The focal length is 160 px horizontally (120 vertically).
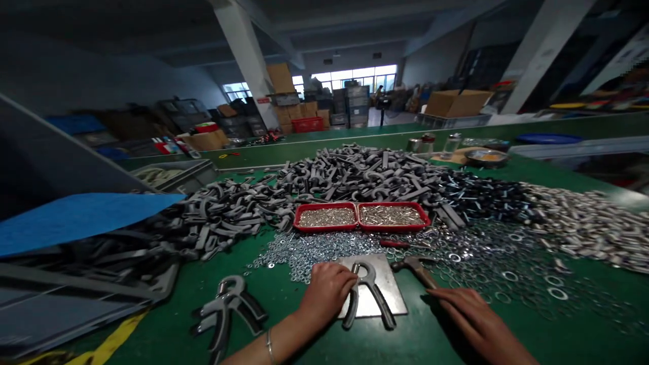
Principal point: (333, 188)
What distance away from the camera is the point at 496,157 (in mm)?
804

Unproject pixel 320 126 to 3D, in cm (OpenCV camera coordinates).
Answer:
(-30.7, -189.5, 361.7)

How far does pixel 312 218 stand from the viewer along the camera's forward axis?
1.770 feet

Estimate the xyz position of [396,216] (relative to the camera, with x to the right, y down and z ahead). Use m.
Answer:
(0.196, 0.118, 0.495)

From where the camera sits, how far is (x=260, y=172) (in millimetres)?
1016

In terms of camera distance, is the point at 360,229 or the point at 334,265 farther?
the point at 360,229

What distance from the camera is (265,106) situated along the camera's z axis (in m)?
3.79

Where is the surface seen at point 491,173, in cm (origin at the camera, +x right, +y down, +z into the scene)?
(73.8, -9.4, 73.9)

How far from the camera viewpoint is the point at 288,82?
317.4 cm

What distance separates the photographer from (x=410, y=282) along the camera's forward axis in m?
0.37

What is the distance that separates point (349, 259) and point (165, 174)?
120.0 cm

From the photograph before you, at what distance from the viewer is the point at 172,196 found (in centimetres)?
51.6

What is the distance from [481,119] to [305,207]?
195.1cm

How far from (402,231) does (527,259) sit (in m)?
0.29

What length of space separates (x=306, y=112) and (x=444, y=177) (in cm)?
390.6

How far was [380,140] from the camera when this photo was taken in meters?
1.53

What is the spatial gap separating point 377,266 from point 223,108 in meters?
4.97

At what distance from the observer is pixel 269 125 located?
13.727ft

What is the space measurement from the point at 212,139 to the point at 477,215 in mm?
2096
